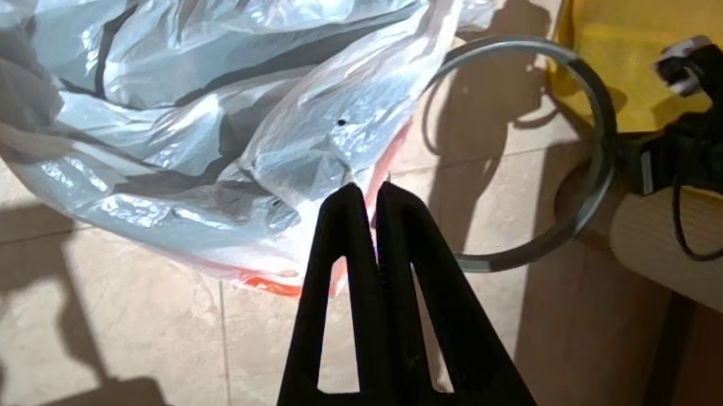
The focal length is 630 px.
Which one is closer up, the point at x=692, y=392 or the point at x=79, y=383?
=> It looks like the point at x=79, y=383 is nearer.
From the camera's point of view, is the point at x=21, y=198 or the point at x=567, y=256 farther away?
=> The point at x=567, y=256, I'd say.
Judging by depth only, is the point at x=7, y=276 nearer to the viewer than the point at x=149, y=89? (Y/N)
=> N
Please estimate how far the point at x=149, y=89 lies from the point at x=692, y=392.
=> 1112 millimetres or so.
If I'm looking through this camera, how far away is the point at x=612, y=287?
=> Maybe 1084 millimetres.
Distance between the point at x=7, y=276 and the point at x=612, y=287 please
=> The distance is about 922 millimetres.
